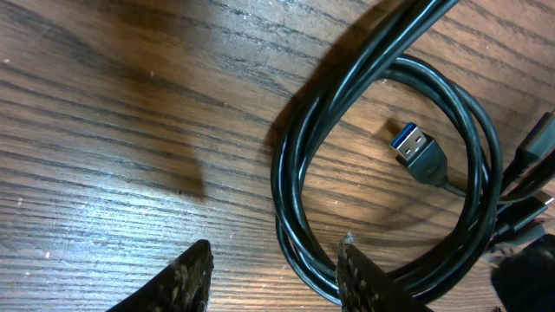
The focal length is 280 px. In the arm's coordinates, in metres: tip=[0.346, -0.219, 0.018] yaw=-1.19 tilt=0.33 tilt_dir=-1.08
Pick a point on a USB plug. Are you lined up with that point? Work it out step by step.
USB plug: at (421, 155)
Spot straight below the gripper: (256, 212)
Error right in the picture: about 0.067 m
Error up in the picture: about 0.024 m
Picture right, in the arm's axes = (cos(yaw), sin(yaw)) = (cos(-1.19), sin(-1.19)) = (0.372, -0.928)
Picture up, in the arm's axes = (-sin(yaw), cos(yaw)) = (0.928, 0.372)
Move = error right * picture right + error up * picture up = 0.067 * (0.372, -0.928) + 0.024 * (0.928, 0.372) = (0.047, -0.053) m
Target = tip + move = (0.346, -0.219) + (0.047, -0.053) = (0.393, -0.272) m
Length of the move = sqrt(0.047^2 + (-0.053)^2) = 0.071 m
Lined up (within 0.02 m)? 0.071 >= 0.02, so no
